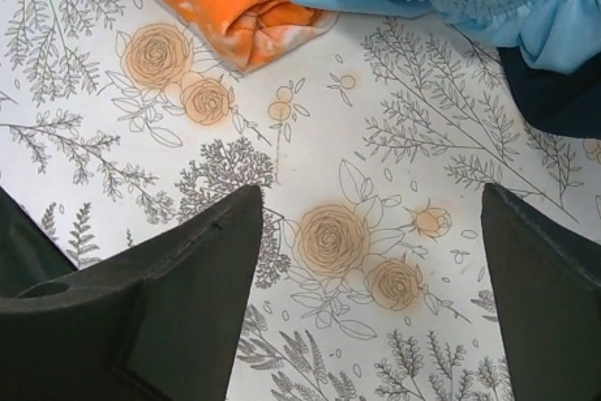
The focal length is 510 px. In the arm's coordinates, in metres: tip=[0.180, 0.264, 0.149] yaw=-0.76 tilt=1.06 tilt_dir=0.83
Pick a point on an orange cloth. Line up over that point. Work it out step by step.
Orange cloth: pixel (247, 21)
Going straight down, the gripper lands at: (382, 211)
Offset right in the picture ≈ -0.070 m
Offset up in the picture ≈ 0.097 m
Picture right, in the arm's axes = (cos(yaw), sin(yaw)) = (cos(-0.76), sin(-0.76)) = (0.725, -0.689)
Picture up, in the arm's axes = (-sin(yaw), cos(yaw)) = (0.689, 0.725)
Move = offset right * picture right + offset up * picture up = -0.070 * (0.725, -0.689) + 0.097 * (0.689, 0.725) = (0.016, 0.119) m
Goal = tip + move = (0.180, 0.264) + (0.016, 0.119) = (0.196, 0.383) m
Distance to move = sqrt(0.016^2 + 0.119^2) = 0.120 m
Already lined up (within 0.02 m)? 0.120 >= 0.02, so no
